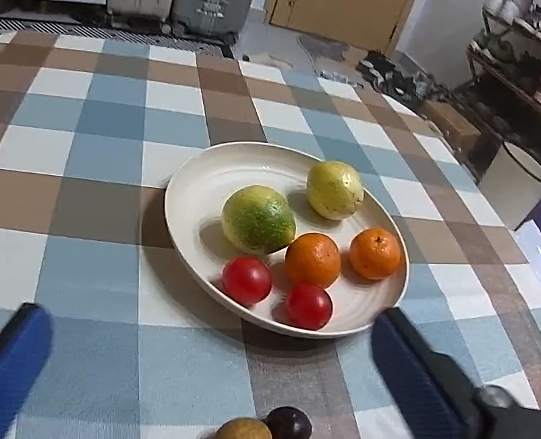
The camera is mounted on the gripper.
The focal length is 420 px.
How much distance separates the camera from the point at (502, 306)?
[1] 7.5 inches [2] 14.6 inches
[2] 14.6 inches

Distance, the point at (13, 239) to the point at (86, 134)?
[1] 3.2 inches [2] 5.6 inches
[2] 5.6 inches

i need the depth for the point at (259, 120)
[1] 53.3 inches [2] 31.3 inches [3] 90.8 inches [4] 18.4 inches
[4] 18.4 inches

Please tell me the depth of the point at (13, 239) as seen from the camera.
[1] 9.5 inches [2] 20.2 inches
[1] 9.5 inches

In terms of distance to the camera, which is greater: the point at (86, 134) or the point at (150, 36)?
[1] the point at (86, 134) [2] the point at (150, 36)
[2] the point at (150, 36)

